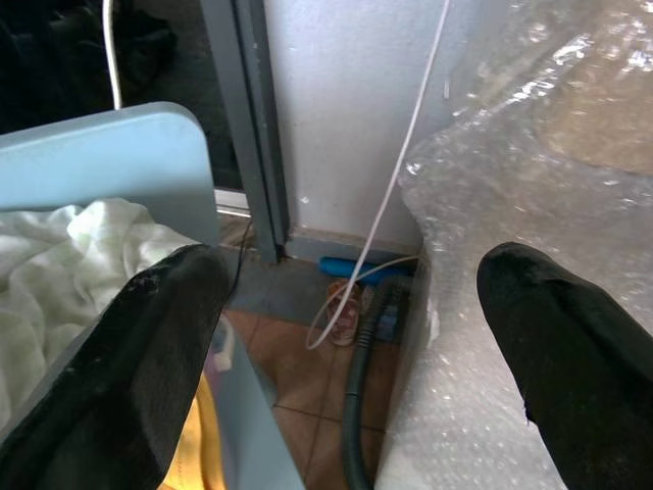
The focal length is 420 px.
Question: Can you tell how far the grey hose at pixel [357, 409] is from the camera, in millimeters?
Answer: About 835 millimeters.

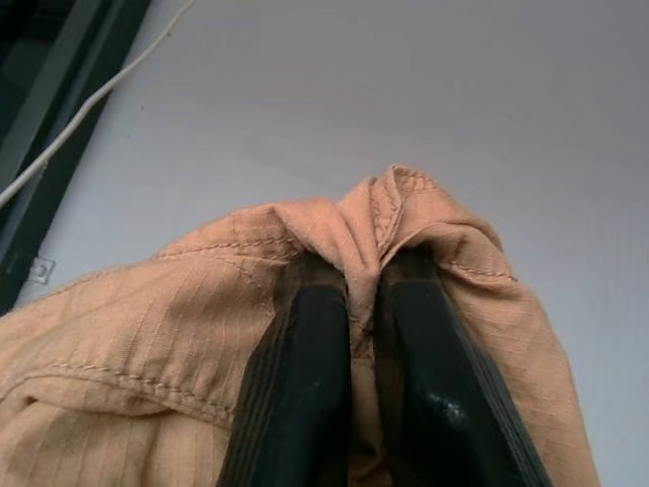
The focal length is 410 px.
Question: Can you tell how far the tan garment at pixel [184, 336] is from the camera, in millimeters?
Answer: About 77 millimeters.

